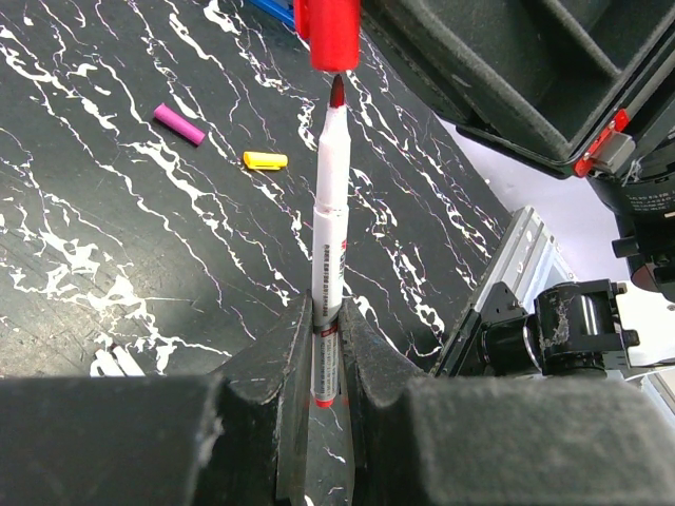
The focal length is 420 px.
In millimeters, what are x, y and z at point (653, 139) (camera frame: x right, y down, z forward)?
(91, -33, 115)

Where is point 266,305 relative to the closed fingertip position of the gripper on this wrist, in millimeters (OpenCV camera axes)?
(-50, 21, 186)

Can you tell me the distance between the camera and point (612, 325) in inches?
13.85

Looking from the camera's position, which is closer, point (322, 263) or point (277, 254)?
point (322, 263)

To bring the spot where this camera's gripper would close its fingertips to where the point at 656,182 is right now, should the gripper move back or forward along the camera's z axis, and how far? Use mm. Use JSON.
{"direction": "forward", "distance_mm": 19}

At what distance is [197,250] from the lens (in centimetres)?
31.8

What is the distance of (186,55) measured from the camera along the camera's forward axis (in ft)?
1.24

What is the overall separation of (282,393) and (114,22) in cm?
39.4

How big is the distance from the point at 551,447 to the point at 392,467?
21 mm

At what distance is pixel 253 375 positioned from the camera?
0.08 m

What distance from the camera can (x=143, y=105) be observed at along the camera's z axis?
33.5 centimetres

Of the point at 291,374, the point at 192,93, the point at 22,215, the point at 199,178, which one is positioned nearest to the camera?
the point at 291,374

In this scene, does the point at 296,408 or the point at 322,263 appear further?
the point at 322,263

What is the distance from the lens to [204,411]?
0.127 feet

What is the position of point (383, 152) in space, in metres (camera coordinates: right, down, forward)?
(0.064, -0.124, 0.496)

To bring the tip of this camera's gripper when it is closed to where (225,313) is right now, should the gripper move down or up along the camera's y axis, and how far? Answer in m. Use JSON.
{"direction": "down", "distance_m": 0.025}

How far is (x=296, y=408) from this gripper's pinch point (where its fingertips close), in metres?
0.06

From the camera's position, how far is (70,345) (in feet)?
0.82

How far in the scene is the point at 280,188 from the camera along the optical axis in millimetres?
386

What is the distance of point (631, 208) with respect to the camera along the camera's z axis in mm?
193

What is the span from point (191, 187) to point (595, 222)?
586 mm

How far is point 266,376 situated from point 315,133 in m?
0.39

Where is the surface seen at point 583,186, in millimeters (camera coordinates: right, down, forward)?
(369, -101, 597)

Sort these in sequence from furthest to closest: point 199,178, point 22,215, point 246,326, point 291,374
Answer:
point 199,178 > point 246,326 > point 22,215 > point 291,374

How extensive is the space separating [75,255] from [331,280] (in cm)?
21.9

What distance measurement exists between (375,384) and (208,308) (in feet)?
0.83

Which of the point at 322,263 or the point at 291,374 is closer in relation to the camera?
the point at 291,374
